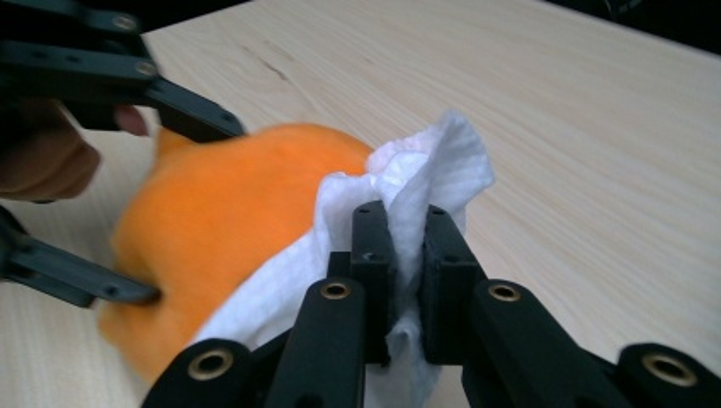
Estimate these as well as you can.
viewer distance to the point at x=562, y=140 (centimetres) = 27.8
viewer distance to the point at x=296, y=33 (centimetres) = 41.9
viewer distance to the point at x=97, y=369 (centimetres) = 17.9
viewer distance to the point at x=240, y=182 (centimetres) = 13.1
viewer distance to the point at x=79, y=157 (centimetres) = 17.4
viewer distance to the point at x=356, y=148 (centimetres) = 13.1
